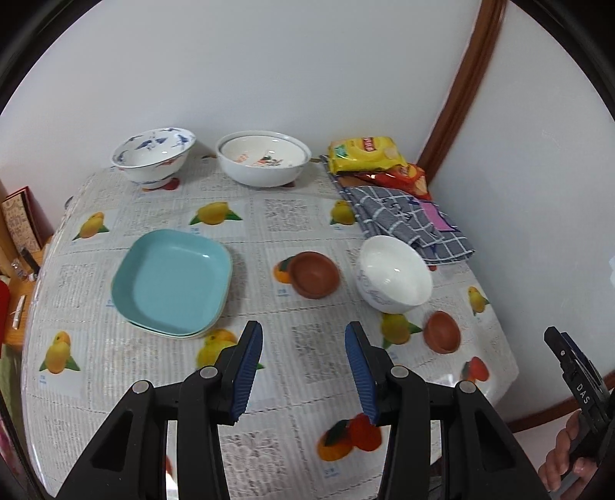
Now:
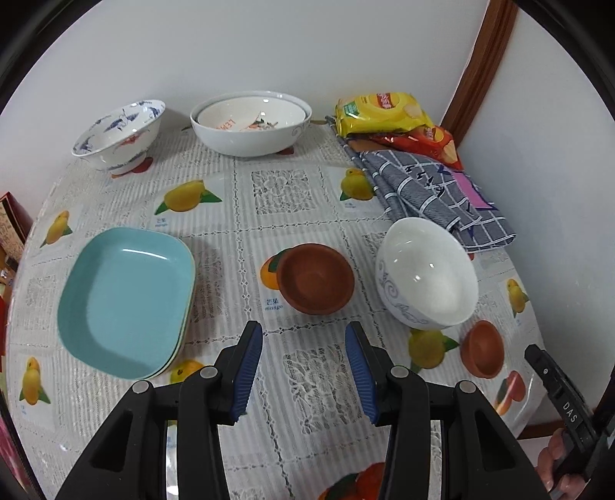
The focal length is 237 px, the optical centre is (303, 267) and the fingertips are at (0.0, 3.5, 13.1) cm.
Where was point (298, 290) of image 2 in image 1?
[300, 284]
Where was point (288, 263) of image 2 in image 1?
[293, 265]
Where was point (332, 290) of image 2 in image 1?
[324, 285]
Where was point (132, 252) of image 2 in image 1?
[178, 249]
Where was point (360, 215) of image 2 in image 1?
[345, 236]
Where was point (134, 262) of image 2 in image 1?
[179, 257]
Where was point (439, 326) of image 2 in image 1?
[400, 308]
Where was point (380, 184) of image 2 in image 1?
[361, 212]
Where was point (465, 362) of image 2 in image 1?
[428, 342]
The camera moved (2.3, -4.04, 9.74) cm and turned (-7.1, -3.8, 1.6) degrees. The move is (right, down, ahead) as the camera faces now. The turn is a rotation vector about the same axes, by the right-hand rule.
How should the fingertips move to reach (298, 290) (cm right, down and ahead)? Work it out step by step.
In image 1: (300, 284)
Lens distortion: small
With the camera's turn undone = (300, 284) rotated by (7.1, 3.8, -1.6) degrees = (316, 254)
Parallax in y = 254 - 290 = -36 px
Pixels from centre = 254 - 267 = -13 px
Depth = (focal length * move down - pixels from centre * move ahead) / parallax = (237 * (-4.04) - (-13) * 9.74) / (-36) = (-957.48 - (-126.62)) / (-36) = -830.86 / (-36) = 23.1 cm
Right of the camera = (x - centre x) * depth / focal length = (298 - 303) * 23.1 / 237 = -0.5 cm
Down from the camera = (y - centre y) * depth / focal length = (290 - 267) * 23.1 / 237 = 2.2 cm
Offset = (right, down, depth) - fingertips = (-0.5, 2.2, 23.1) - (0.0, 3.5, 13.1) = (-0.5, -1.3, 10.0) cm
If I closed now, would that point be between the fingertips? no
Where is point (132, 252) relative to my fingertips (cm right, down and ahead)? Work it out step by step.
In image 1: (178, 249)
Lens distortion: too large to triangulate
Depth by eye ≈ 20.2 cm
Right of the camera ≈ -18.0 cm
Down from the camera ≈ -1.7 cm
Offset = (right, down, depth) - fingertips = (-18.0, -1.7, 20.2) - (0.0, 3.5, 13.1) = (-18.0, -5.2, 7.1) cm
If I closed now, would that point be between the fingertips? no
